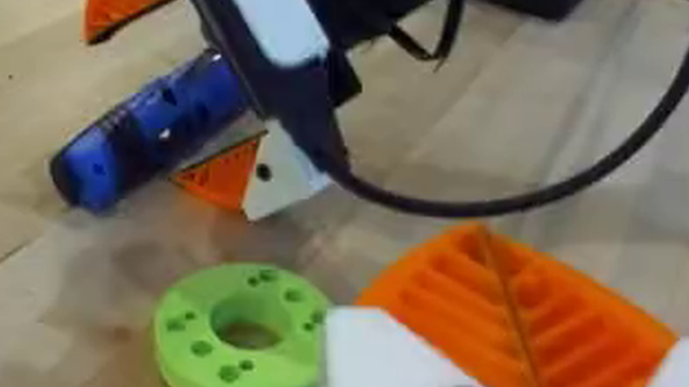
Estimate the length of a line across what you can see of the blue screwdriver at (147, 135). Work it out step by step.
True size ≈ 4.7 cm
Edge pixels: (128, 100), (167, 169)
Apparent size = sqrt((167 - 128)^2 + (169 - 100)^2) = 79 px
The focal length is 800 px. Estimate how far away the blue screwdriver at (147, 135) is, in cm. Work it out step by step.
Distance from the camera = focal length * true size / apparent size = 800 * 4.7 / 79 = 47.6 cm
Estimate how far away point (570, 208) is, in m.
0.522
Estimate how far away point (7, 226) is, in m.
0.446
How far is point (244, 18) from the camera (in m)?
0.256
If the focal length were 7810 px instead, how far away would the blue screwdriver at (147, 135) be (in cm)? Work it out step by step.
Distance from the camera = focal length * true size / apparent size = 7810 * 4.7 / 79 = 464.6 cm
